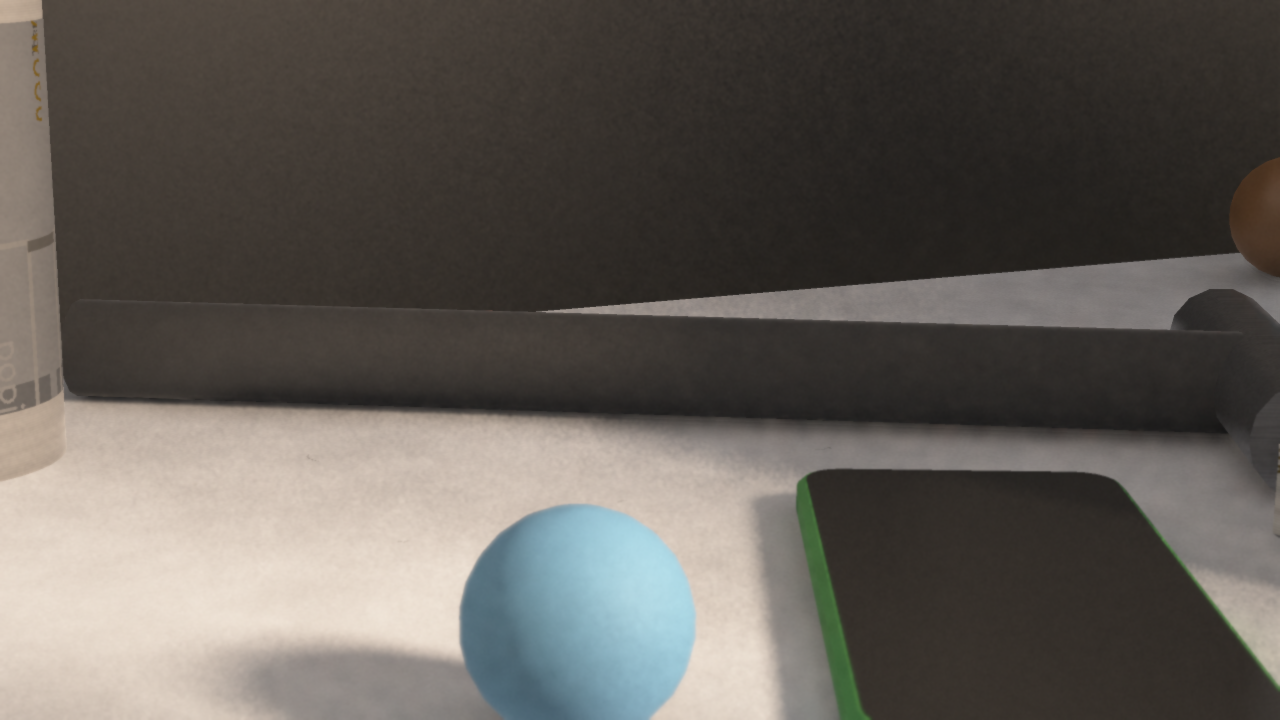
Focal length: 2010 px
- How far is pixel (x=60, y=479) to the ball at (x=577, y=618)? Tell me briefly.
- The straight-line distance between pixel (x=60, y=479) and the ball at (x=577, y=618) is 19.8 cm.
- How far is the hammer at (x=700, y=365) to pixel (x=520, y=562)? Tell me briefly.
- The straight-line distance between the hammer at (x=700, y=365) and pixel (x=520, y=562) is 20.0 cm.
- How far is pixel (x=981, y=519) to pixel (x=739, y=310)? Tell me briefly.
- The straight-line distance between pixel (x=981, y=519) and pixel (x=739, y=310) is 25.1 cm.
